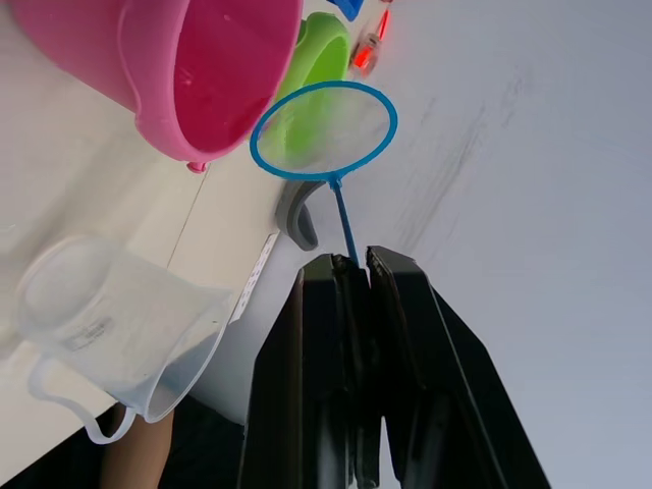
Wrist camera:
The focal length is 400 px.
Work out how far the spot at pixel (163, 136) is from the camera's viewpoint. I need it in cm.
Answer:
The depth is 16.8 centimeters.
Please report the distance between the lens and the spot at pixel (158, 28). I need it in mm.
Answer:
142 millimeters.
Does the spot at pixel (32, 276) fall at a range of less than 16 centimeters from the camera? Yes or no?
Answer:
No.
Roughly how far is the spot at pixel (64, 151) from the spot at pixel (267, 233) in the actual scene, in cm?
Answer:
I get 46.6 centimeters.
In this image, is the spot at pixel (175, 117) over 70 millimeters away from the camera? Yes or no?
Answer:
Yes.
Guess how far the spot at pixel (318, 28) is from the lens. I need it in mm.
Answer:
Estimated at 283 millimeters.
